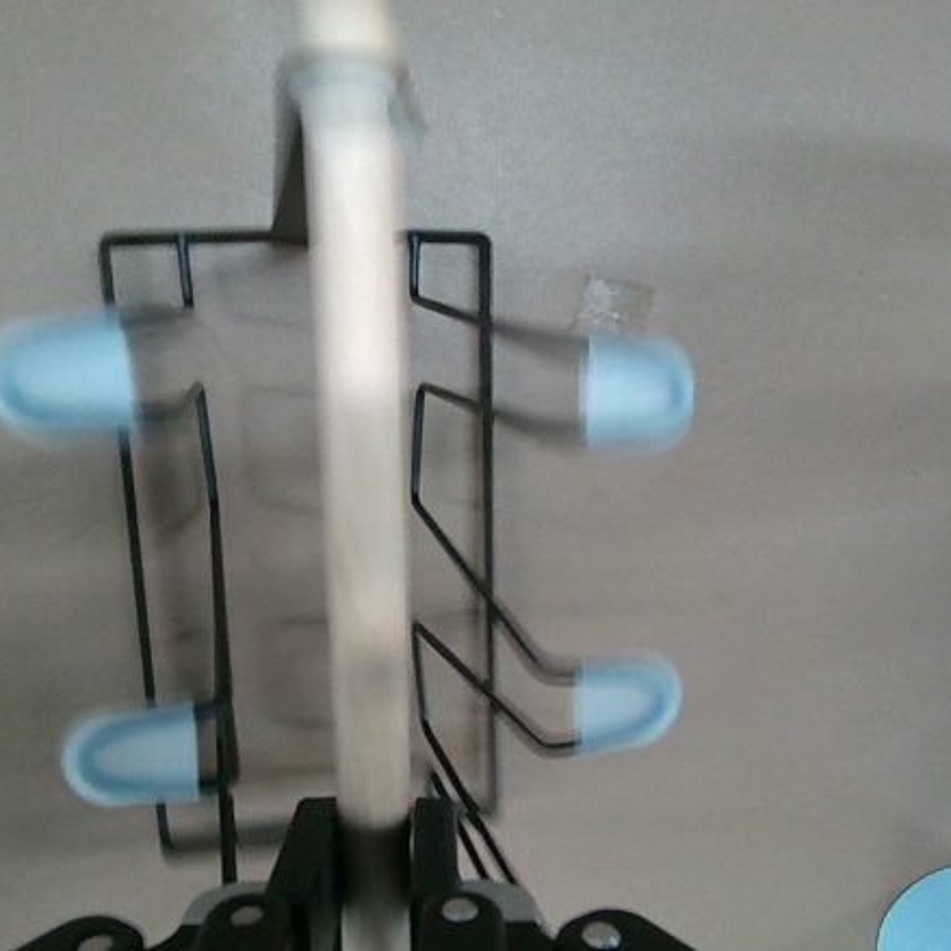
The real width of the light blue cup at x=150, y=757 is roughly 1.0in.
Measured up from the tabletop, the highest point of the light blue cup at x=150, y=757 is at 6.3in.
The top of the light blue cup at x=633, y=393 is 6.2in above the tabletop.
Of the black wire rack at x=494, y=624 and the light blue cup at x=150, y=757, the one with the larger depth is the black wire rack.
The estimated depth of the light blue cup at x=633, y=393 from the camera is 6.5in.
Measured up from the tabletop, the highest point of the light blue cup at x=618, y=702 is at 6.2in.
